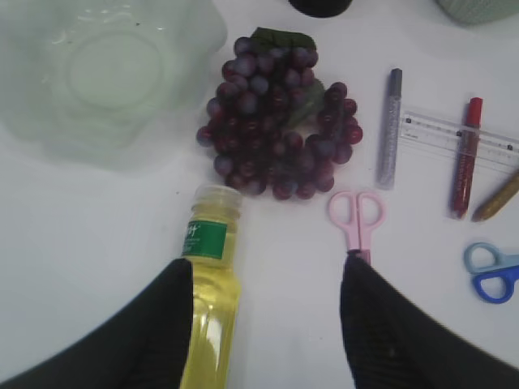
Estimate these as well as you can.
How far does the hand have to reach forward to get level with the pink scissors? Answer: 22 cm
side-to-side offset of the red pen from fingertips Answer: Right 18 cm
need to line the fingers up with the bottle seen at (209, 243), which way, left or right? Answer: Left
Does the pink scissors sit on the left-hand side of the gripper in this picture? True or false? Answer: False
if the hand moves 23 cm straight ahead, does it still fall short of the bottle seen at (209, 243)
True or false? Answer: False
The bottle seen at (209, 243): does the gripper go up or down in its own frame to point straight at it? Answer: Down
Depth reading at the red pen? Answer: 37 cm
